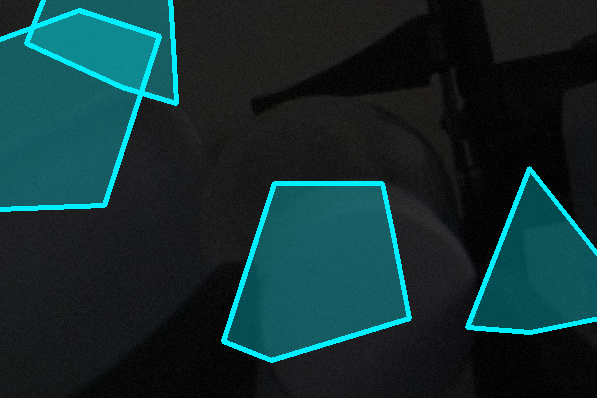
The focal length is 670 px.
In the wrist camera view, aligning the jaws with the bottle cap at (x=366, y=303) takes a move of 0.002 m left and 0.014 m up.
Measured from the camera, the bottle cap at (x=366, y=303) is 0.100 m away.
